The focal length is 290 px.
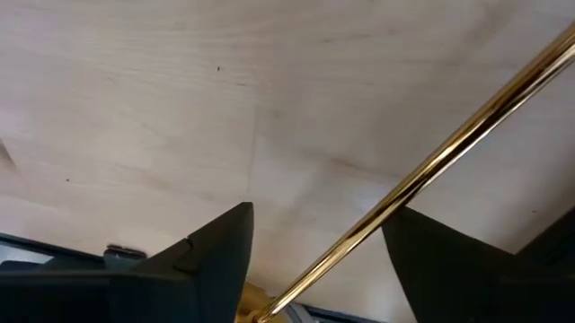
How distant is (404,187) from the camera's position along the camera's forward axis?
3.74 inches

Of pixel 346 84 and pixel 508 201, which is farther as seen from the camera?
pixel 508 201

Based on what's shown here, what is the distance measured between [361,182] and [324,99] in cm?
4.2

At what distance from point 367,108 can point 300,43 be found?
0.104 ft

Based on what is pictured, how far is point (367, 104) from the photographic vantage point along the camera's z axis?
0.100 metres

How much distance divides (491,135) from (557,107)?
1.9 cm

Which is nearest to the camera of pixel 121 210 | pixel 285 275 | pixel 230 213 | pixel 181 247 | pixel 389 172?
pixel 181 247

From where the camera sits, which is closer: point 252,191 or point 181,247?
point 181,247

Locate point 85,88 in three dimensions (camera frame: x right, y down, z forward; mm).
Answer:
(-78, -29, 111)

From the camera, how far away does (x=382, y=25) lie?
8.4 cm

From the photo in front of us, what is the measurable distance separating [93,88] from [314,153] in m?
0.089

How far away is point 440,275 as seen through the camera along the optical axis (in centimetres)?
7.0

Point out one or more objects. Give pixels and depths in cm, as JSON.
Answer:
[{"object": "gold candle stick holder", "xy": [422, 175], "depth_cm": 8.9}]

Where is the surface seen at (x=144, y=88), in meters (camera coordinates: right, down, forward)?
(-0.054, -0.028, 0.108)

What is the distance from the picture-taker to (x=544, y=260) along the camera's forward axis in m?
0.129

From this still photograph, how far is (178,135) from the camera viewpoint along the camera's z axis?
0.392 ft

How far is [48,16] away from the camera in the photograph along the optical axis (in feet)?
0.315

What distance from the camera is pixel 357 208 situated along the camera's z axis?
13.2 cm
